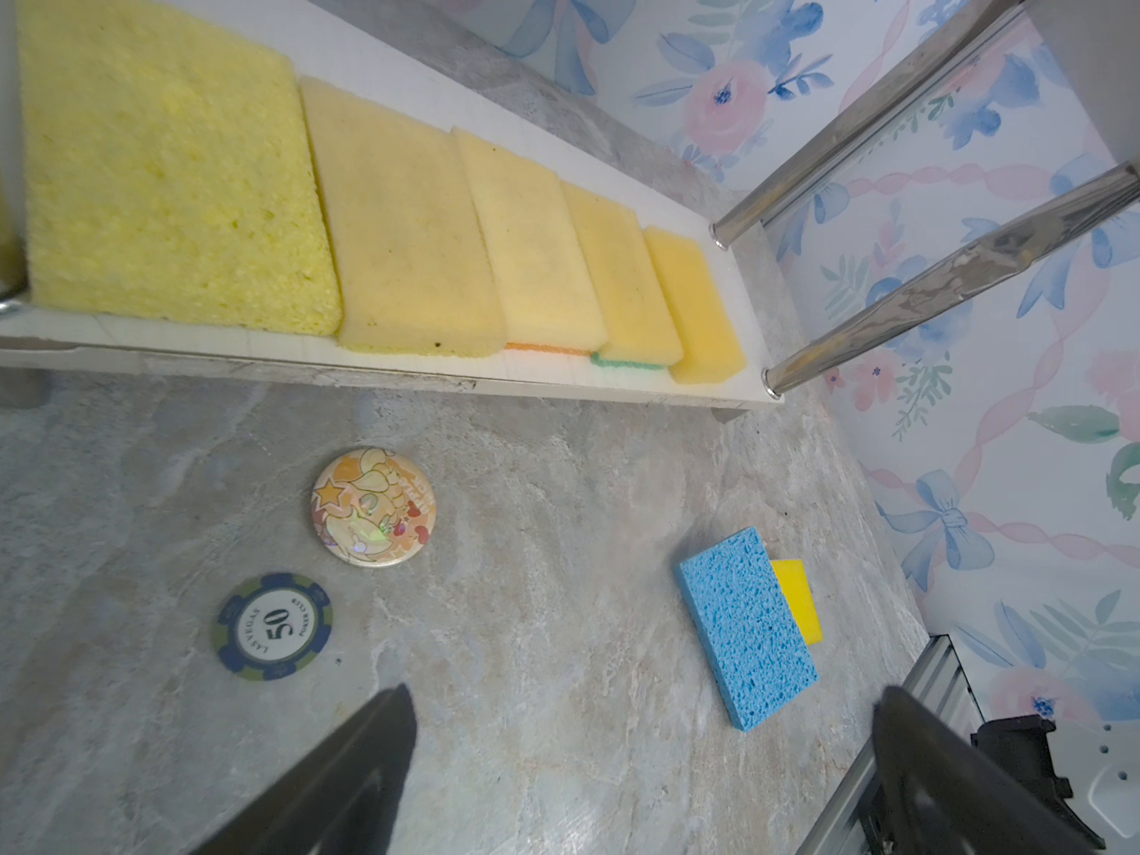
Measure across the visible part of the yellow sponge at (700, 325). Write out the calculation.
True size ≈ 11.4 cm
Edges: (684, 237), (711, 382)
Size in the image = √((711 - 684)² + (382 - 237)²) = 147 px
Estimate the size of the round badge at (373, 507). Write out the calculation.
True size ≈ 5.6 cm
Edges: (373, 448), (373, 566)
Size in the image = 566 - 448 = 118 px
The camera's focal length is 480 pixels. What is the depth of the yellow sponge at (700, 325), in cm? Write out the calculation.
Depth = focal length × true size / size in the image = 480 × 11.4 / 147 = 37.2 cm
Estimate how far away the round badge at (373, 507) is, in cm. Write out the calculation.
Depth = focal length × true size / size in the image = 480 × 5.6 / 118 = 22.8 cm
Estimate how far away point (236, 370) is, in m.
0.177
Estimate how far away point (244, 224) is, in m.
0.172
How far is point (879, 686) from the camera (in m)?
0.535
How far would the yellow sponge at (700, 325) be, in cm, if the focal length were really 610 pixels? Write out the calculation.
Depth = focal length × true size / size in the image = 610 × 11.4 / 147 = 47.3 cm
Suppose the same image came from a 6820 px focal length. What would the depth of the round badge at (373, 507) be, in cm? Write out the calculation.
Depth = focal length × true size / size in the image = 6820 × 5.6 / 118 = 323.7 cm
